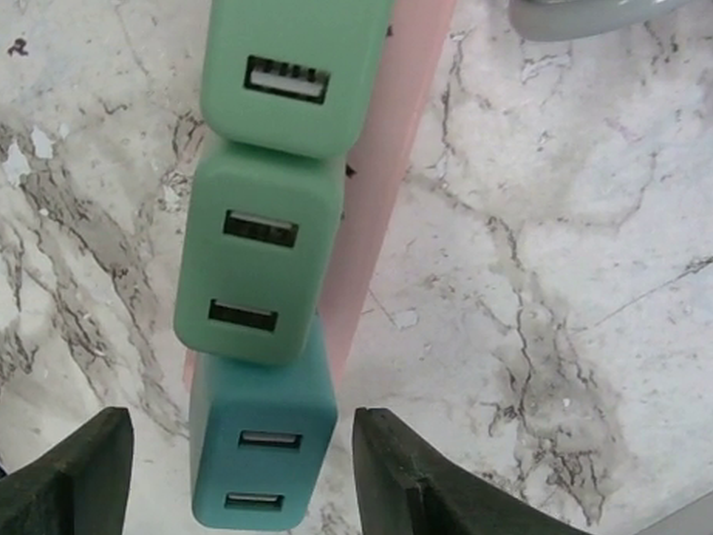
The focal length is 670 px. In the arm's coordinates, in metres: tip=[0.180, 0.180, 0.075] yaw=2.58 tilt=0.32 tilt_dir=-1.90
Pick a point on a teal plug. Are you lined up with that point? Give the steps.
Teal plug: at (263, 412)
Going straight down, the gripper lands at: (244, 418)
Gap right in the picture ≈ 0.006 m
Gap up in the picture ≈ 0.015 m
Picture right, in the arm's axes = (cos(yaw), sin(yaw)) = (cos(2.58), sin(2.58)) = (-0.846, 0.533)
Picture up, in the arm's axes = (-sin(yaw), cos(yaw)) = (-0.533, -0.846)
Move = gap right · picture right + gap up · picture up = 0.006 · (-0.846, 0.533) + 0.015 · (-0.533, -0.846) = (-0.013, -0.009) m
New position = tip + move = (0.180, 0.180) + (-0.013, -0.009) = (0.167, 0.171) m
Distance to move = √((-0.013)² + (-0.009)²) = 0.016 m
Lined up (within 0.02 m)? 0.016 < 0.02, so yes
